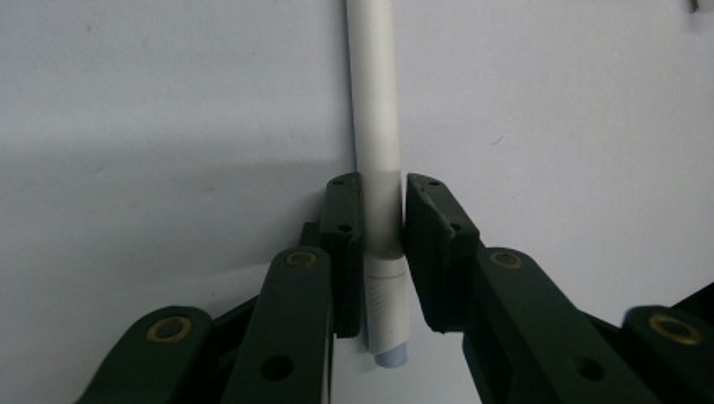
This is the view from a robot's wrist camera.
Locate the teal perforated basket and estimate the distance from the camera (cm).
can't see any teal perforated basket

closer one? the point at (650,64) / the point at (522,122)
the point at (522,122)

Which one is more in the foreground, the point at (639,37) or the point at (378,340)?
the point at (378,340)

Check whether the camera can see a long white pen. Yes or no?
yes

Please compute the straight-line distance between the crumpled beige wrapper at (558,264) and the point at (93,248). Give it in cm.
crumpled beige wrapper not found

